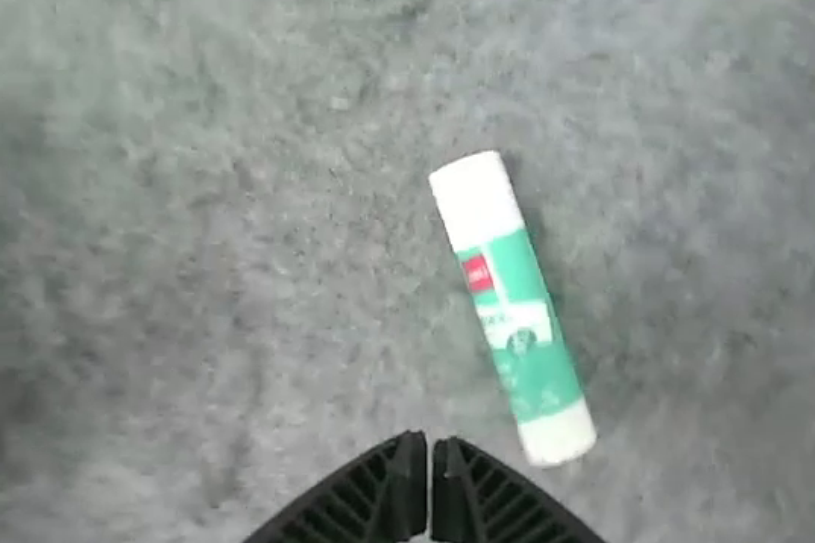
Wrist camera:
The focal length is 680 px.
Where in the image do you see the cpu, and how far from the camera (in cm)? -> cpu not found
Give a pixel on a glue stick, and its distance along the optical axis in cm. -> (510, 307), 17.4 centimetres
